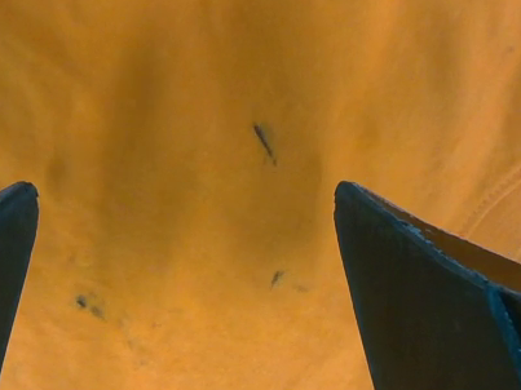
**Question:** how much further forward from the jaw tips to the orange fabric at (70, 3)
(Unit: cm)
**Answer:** 3.9 cm or so.

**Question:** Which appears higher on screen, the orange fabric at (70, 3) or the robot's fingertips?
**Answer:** In the image, the orange fabric at (70, 3) appears higher than the robot's fingertips.

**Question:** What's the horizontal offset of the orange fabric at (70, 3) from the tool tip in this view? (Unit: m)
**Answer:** About 0.032 m to the left.

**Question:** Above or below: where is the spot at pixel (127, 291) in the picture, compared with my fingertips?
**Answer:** The spot at pixel (127, 291) appears below the fingertips in the picture.

